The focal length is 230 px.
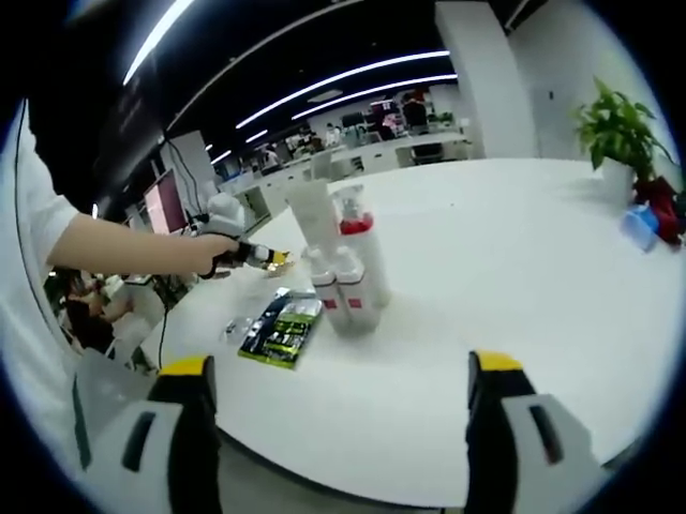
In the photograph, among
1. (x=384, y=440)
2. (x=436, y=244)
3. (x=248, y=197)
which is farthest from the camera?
(x=248, y=197)

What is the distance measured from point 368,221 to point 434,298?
0.464 feet

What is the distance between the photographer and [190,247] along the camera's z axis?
286 mm

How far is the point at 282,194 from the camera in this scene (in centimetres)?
280.3

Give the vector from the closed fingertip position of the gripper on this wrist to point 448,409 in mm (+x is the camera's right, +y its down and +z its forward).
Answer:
(89, 88, 27)

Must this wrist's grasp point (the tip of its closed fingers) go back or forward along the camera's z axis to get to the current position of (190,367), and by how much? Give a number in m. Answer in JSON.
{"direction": "back", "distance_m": 0.051}

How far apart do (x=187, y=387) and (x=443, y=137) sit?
2.847m

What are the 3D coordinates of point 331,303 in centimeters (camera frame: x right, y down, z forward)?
(-1.1, 5.7, 26.6)

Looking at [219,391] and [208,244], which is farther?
[208,244]

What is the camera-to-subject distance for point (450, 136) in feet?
7.091

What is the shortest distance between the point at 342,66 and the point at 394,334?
4965 millimetres

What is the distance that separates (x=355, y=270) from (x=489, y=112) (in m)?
2.648

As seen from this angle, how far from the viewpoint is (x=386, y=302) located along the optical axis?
309 millimetres

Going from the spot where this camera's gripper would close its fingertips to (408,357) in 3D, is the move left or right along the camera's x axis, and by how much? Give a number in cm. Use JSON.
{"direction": "right", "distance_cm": 6.4}

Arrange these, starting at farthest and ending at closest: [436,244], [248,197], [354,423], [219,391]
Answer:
[248,197] > [436,244] > [219,391] > [354,423]

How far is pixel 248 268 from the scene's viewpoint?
0.576 m

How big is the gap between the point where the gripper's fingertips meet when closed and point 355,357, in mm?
138

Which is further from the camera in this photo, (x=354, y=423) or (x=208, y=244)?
(x=208, y=244)

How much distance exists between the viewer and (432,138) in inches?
89.26

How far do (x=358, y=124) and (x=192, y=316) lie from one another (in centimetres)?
523.6

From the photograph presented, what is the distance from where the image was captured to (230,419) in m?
0.200

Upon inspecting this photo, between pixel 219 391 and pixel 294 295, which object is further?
pixel 294 295

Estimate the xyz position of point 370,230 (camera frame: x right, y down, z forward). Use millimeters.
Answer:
(34, -29, 260)

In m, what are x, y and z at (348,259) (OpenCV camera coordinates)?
(0.008, 0.004, 0.237)

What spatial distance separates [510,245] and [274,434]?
44.8cm

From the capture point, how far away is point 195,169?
12.468 feet

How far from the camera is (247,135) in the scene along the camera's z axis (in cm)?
468.9
